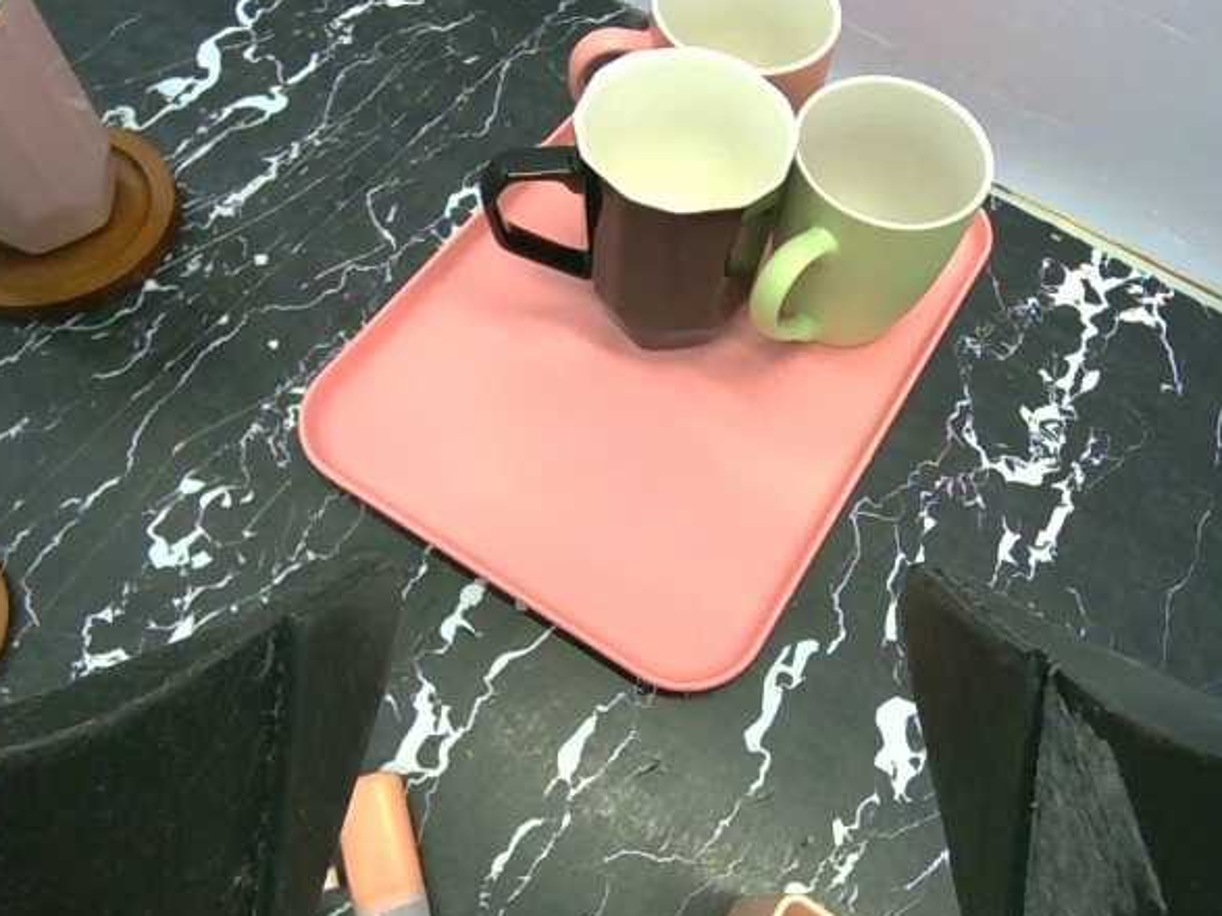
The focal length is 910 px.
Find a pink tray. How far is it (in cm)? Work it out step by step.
Location: (627, 475)
Opposite edges: (453, 238), (858, 474)
Size in the image = √((858 − 453)² + (474 − 238)²) = 469 px
Physical size ≈ 21.9 cm
Distance = focal length × physical size / size in the image = 910 × 21.9 / 469 = 42.5 cm
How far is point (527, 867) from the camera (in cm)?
32.7
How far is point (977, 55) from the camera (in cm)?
46.7
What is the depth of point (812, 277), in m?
0.380
